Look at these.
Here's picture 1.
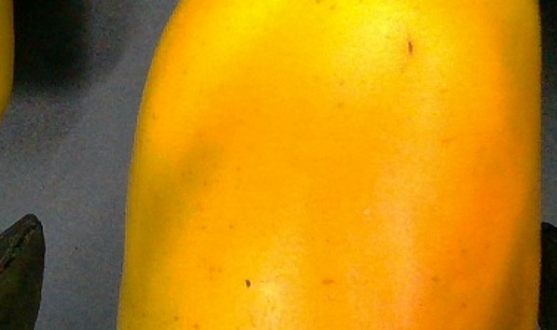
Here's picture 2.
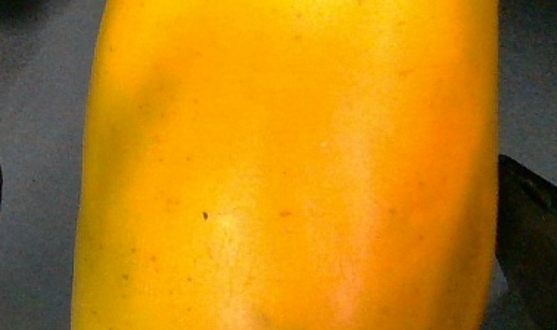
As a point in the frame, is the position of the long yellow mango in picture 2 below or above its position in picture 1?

above

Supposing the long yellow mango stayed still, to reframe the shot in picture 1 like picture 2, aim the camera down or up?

down

